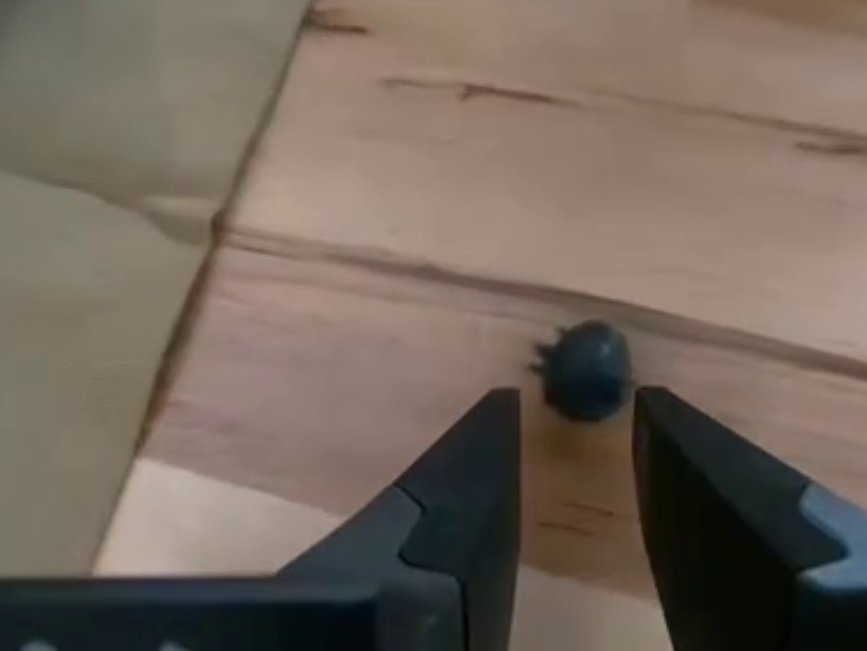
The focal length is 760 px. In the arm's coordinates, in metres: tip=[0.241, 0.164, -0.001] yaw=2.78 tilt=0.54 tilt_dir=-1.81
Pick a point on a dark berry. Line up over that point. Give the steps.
Dark berry: at (588, 362)
Going straight down, the gripper lands at: (588, 417)
Error right in the picture ≈ 0.000 m
Error up in the picture ≈ 0.009 m
Picture right, in the arm's axes = (cos(yaw), sin(yaw)) = (cos(2.78), sin(2.78)) = (-0.935, 0.354)
Picture up, in the arm's axes = (-sin(yaw), cos(yaw)) = (-0.354, -0.935)
Move = error right × picture right + error up × picture up = 0.000 × (-0.935, 0.354) + 0.009 × (-0.354, -0.935) = (-0.003, -0.008) m
Target = tip + move = (0.241, 0.164) + (-0.003, -0.008) = (0.238, 0.156) m
Length of the move = √((-0.003)² + (-0.008)²) = 0.009 m
Lined up before moving (within 0.02 m)? 0.009 < 0.02, so yes
